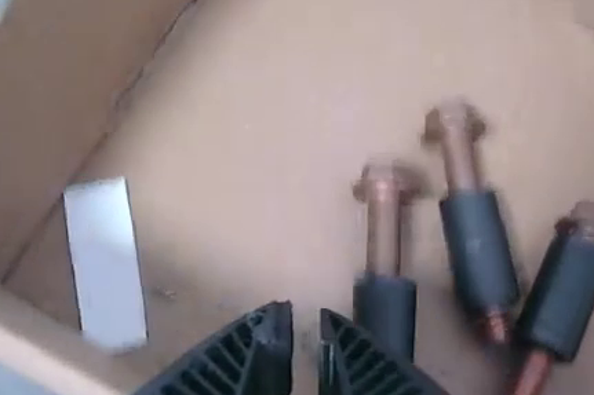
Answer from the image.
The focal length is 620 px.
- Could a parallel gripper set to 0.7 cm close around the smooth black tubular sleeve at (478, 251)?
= No.
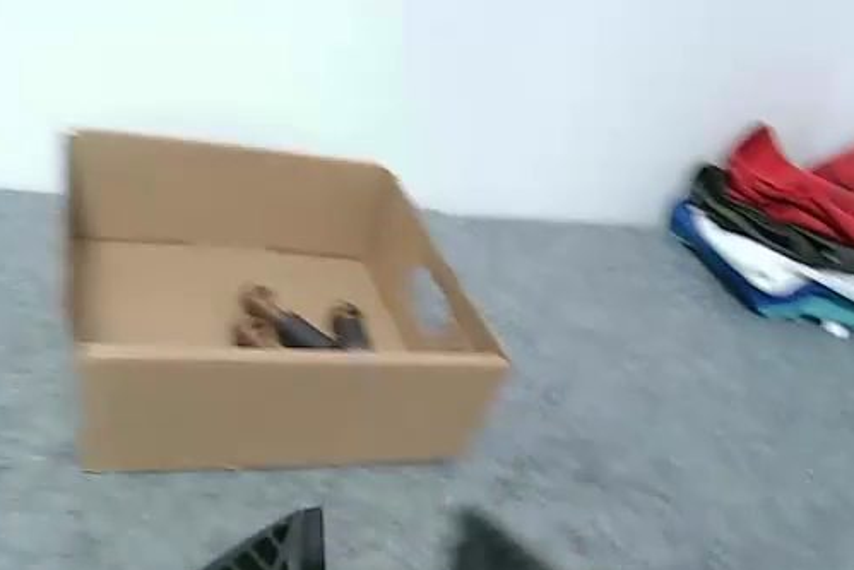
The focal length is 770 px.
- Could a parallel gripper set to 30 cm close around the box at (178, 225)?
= Yes.
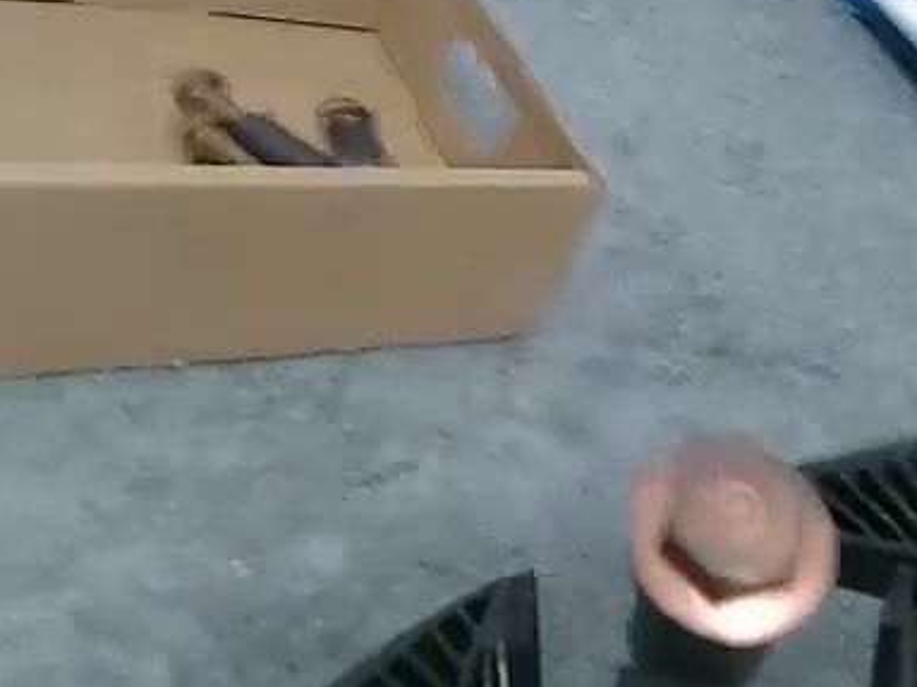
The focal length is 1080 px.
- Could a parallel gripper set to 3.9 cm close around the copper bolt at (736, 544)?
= Yes.
